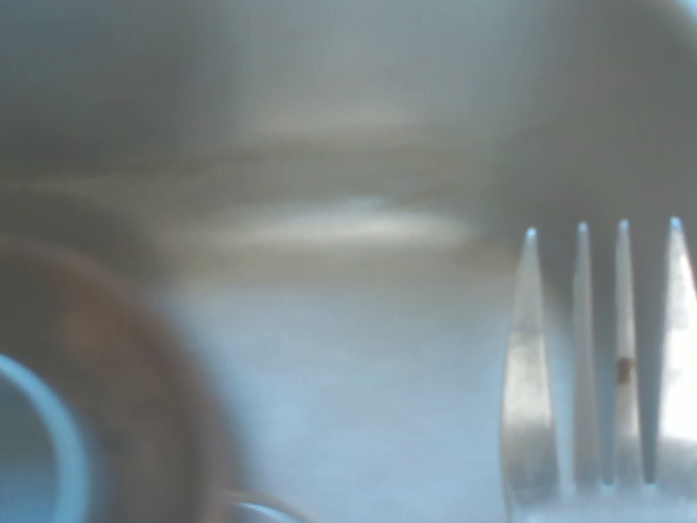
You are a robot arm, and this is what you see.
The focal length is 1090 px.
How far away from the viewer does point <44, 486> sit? About 43.0 centimetres
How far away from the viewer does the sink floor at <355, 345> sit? About 46.7 centimetres
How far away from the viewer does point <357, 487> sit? About 45.3 centimetres
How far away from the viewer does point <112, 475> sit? About 43.1 centimetres
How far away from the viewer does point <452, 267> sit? About 47.2 centimetres
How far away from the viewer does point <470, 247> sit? About 47.2 centimetres
